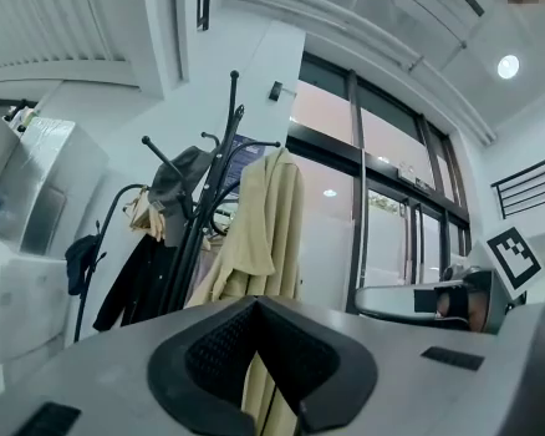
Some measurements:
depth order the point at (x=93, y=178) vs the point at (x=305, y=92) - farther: The point at (x=305, y=92).
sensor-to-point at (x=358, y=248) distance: 165 centimetres.
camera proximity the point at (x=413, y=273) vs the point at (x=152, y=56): The point at (x=152, y=56).
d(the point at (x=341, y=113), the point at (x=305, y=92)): 55 centimetres.
